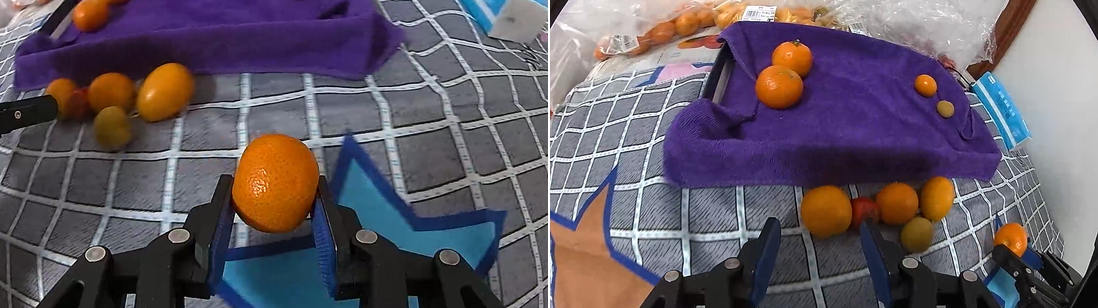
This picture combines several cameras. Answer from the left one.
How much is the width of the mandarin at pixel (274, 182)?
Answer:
31 mm
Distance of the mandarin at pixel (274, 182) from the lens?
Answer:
94 mm
